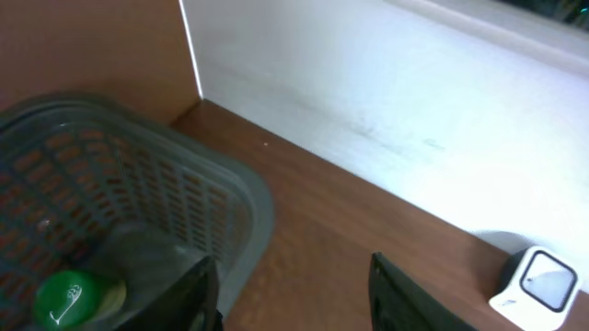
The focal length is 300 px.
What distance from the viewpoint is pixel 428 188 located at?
609 millimetres

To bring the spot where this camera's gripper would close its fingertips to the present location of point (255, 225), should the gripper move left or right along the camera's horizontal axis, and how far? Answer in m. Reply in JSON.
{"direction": "left", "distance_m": 0.036}

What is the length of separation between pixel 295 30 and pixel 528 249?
1.851 feet

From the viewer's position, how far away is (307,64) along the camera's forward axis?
1.787 ft

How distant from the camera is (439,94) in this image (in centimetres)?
46.4

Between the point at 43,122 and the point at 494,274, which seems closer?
the point at 43,122

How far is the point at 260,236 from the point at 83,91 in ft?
1.40

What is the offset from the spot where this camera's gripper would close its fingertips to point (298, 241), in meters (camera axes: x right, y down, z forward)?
(0.006, 0.109, 0.474)

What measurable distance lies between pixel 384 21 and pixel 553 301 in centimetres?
53.3

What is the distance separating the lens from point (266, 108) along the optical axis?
67.9 centimetres

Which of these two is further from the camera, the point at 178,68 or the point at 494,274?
the point at 178,68

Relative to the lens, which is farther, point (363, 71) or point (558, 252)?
point (558, 252)

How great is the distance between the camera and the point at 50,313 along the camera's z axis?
36.5 cm

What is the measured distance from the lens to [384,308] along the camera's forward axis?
0.09 meters

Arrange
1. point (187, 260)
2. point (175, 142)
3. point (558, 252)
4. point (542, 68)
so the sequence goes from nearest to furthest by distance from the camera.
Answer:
point (175, 142), point (542, 68), point (187, 260), point (558, 252)

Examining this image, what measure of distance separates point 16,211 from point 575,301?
923 millimetres

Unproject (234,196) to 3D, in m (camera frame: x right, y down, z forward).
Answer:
(-0.065, 0.032, 0.316)

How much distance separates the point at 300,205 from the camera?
2.024ft

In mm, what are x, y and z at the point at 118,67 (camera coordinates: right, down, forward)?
(-314, -175, 524)

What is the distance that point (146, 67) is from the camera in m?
0.58

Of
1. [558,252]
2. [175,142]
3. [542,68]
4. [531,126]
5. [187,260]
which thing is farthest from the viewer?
[558,252]

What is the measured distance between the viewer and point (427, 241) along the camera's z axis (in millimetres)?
606

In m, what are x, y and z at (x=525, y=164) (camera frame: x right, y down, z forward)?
(0.369, -0.004, 0.474)

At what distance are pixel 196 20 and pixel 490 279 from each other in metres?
0.78

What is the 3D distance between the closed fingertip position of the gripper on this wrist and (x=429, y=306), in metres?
0.04

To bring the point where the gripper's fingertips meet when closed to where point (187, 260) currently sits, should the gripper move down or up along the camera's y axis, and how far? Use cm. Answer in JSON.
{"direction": "down", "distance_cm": 12.7}

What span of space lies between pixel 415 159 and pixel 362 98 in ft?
0.52
